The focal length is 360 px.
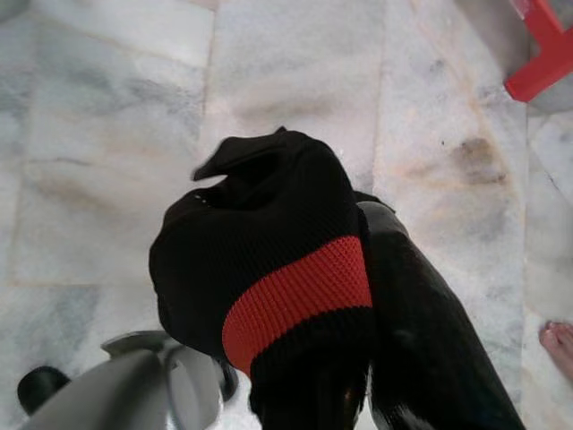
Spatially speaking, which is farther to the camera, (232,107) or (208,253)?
(232,107)

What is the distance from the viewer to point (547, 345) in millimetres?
694

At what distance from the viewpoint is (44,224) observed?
1.818 feet

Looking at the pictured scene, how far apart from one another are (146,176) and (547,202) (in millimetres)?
770

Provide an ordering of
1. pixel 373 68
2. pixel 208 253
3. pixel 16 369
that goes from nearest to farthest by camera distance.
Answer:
pixel 208 253 → pixel 16 369 → pixel 373 68

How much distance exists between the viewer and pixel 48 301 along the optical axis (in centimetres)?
54.5

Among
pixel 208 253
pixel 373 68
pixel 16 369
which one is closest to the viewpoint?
pixel 208 253

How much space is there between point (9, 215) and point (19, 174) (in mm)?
65

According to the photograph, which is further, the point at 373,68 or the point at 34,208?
the point at 373,68

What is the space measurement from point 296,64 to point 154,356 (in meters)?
0.55

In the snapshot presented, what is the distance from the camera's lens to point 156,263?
3.65 inches

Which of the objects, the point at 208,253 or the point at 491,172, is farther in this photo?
the point at 491,172

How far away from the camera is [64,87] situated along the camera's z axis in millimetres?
574

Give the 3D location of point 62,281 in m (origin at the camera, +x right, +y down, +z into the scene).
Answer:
(-0.351, 0.115, 0.552)

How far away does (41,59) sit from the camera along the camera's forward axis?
0.57m

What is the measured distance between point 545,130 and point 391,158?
34.7 centimetres

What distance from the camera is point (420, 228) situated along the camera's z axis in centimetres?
67.5

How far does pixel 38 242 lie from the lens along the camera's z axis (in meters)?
0.55

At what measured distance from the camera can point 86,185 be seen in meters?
0.57

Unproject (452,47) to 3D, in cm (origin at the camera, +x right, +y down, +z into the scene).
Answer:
(32.7, -31.8, 71.7)

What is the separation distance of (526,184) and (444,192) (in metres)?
0.18

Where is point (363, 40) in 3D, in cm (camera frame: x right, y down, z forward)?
(14.2, -31.6, 68.2)

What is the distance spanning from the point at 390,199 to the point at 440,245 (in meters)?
0.13
